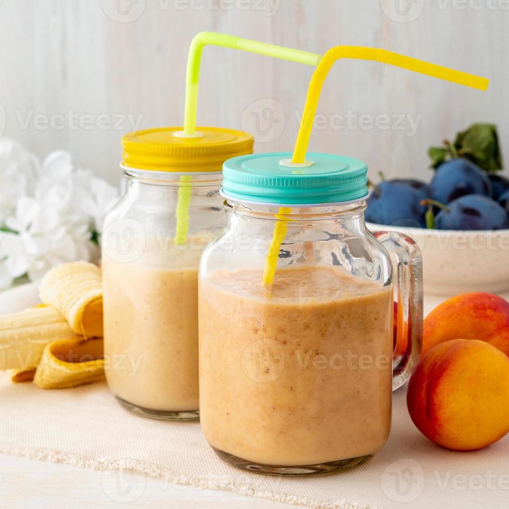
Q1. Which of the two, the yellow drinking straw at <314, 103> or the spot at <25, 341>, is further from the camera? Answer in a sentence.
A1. For the yellow drinking straw at <314, 103> versus the spot at <25, 341>, the deeper object is the spot at <25, 341>.

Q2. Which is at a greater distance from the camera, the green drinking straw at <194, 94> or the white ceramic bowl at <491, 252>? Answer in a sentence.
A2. Measured from the camera, the farther of the green drinking straw at <194, 94> and the white ceramic bowl at <491, 252> is the white ceramic bowl.

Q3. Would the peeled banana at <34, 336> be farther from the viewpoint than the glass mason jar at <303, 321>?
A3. Yes.

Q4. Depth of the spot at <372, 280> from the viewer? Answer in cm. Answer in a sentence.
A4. Looking through the camera, the spot at <372, 280> is about 53.0 centimeters away.

